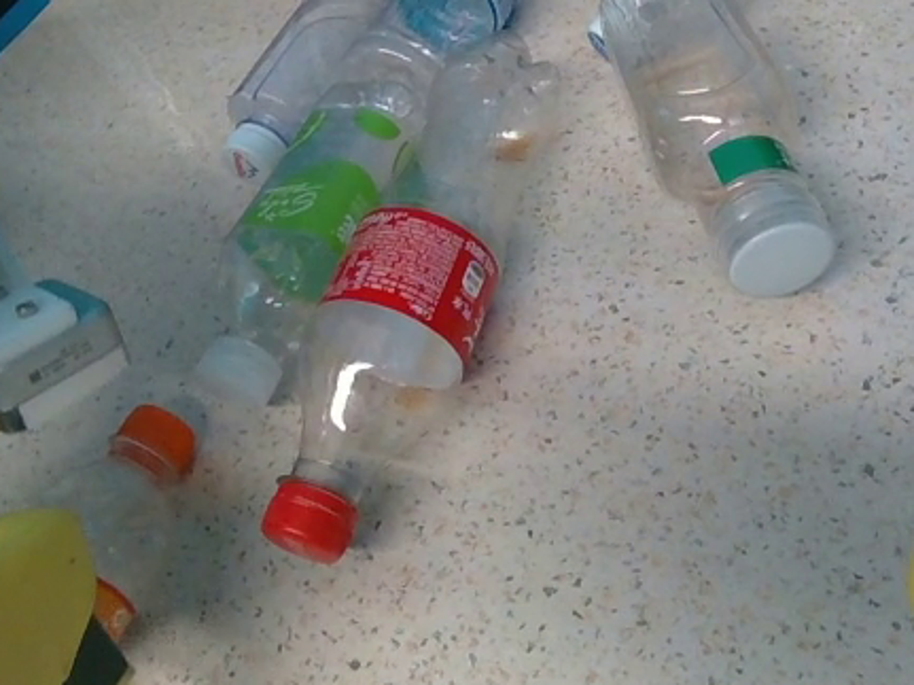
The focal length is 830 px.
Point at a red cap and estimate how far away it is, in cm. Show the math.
Pixel: (308, 520)
Opposite edges: (272, 502), (350, 540)
Apparent size = √((350 − 272)² + (540 − 502)²) = 87 px
True size ≈ 2.9 cm
Distance from the camera = focal length × true size / apparent size = 830 × 2.9 / 87 = 27.7 cm
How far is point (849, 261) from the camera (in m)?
0.316
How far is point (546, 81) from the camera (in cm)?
40.7
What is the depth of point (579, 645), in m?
0.260
